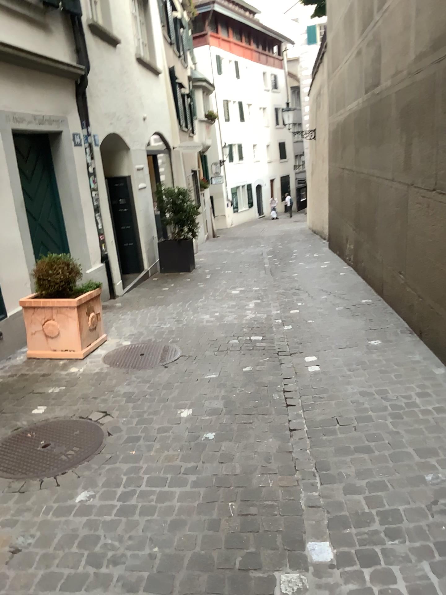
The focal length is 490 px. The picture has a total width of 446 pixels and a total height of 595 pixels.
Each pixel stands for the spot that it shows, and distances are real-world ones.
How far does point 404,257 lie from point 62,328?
3.18 meters

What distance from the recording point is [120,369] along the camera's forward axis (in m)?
4.16

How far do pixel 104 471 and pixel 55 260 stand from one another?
95.5 inches

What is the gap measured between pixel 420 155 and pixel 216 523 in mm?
3161

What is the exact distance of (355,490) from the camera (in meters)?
2.34

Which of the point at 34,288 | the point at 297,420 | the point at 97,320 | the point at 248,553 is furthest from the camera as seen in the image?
the point at 97,320

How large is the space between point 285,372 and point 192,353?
97cm

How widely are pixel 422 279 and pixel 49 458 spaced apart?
3105mm

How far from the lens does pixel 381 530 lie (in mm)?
2068

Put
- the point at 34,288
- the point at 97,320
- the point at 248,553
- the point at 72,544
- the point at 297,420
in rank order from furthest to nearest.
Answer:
the point at 97,320 > the point at 34,288 > the point at 297,420 > the point at 72,544 > the point at 248,553

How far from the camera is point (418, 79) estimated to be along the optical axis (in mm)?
3840

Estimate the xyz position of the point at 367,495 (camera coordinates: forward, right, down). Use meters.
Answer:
(2.29, 0.66, 0.92)

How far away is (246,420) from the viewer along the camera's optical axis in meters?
3.12

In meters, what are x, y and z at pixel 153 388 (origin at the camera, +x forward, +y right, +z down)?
(3.72, -0.53, 0.70)

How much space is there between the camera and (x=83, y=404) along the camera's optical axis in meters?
3.52

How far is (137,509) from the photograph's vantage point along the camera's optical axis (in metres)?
2.33

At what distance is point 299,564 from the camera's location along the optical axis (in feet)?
6.31

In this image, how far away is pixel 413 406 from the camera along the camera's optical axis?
10.00 feet

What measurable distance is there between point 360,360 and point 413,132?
191 centimetres

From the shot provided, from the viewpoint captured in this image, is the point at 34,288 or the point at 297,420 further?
the point at 34,288

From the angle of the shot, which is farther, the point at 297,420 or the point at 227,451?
the point at 297,420

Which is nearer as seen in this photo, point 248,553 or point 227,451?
point 248,553

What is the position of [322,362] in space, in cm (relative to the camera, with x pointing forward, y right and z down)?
(395, 79, 53)
